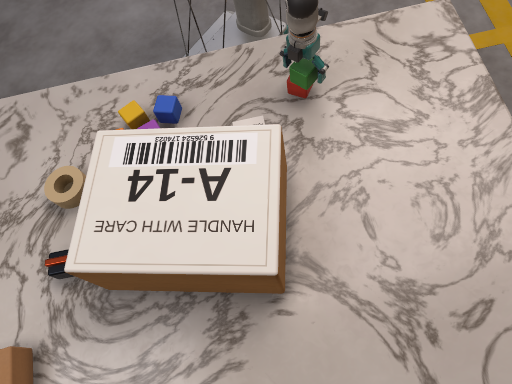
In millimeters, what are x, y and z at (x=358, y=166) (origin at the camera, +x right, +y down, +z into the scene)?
(266, -66, 1048)

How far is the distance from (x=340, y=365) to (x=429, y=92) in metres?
0.750

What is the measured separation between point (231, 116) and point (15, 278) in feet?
2.350

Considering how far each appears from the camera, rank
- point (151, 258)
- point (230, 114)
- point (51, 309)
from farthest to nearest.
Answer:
1. point (230, 114)
2. point (51, 309)
3. point (151, 258)

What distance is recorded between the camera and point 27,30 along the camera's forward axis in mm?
2535

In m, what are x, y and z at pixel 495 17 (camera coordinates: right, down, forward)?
(1.240, -0.903, 2.095)

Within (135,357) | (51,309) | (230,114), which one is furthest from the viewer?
(230,114)

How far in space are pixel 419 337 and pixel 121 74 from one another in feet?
3.669

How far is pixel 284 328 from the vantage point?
91.0cm

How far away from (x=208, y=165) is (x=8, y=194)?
0.669 m

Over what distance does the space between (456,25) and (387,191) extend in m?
0.583

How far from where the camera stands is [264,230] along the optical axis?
800 millimetres

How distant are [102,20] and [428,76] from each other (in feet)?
6.868

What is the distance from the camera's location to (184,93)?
122.1cm

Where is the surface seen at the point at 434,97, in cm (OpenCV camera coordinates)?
(48.6, -25.7, 110.2)

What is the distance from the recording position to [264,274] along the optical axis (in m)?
0.767

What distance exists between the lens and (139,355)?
0.928 meters

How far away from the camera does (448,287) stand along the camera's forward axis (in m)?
0.900

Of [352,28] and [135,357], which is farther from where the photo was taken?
[352,28]

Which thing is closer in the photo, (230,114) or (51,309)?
(51,309)

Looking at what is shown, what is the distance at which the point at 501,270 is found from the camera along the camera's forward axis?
2.953ft

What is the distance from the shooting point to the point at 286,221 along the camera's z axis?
1.013m

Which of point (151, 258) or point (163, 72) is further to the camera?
point (163, 72)
